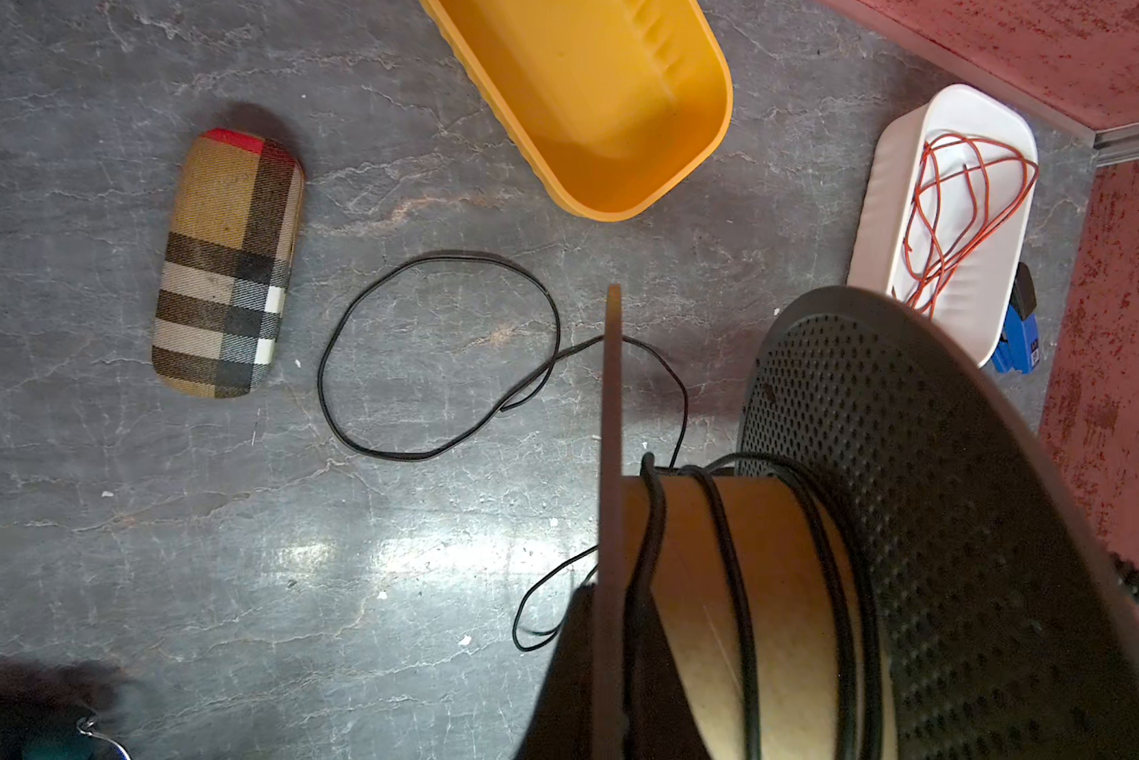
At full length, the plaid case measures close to 15.6 cm.
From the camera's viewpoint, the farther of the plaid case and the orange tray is the orange tray.
